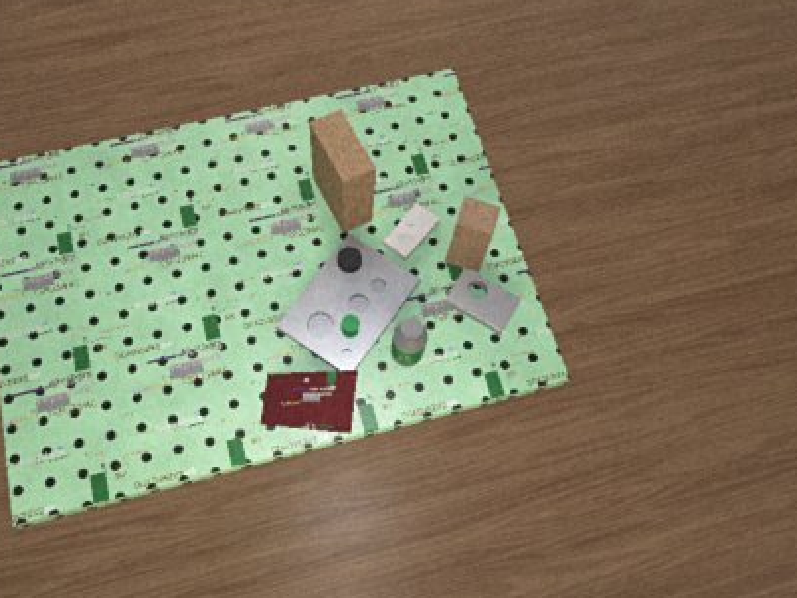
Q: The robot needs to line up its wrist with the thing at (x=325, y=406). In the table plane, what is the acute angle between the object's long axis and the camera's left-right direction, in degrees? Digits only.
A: 4
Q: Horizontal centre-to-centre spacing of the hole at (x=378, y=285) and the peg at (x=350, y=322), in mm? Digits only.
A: 81
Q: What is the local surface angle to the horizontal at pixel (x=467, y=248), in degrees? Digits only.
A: 90
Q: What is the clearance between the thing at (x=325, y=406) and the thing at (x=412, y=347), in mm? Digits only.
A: 63
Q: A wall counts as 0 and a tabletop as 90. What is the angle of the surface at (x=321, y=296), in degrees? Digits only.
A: 90
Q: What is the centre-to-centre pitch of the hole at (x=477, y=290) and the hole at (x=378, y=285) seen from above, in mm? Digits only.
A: 148
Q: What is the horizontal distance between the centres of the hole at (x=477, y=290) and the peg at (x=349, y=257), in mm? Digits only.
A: 197
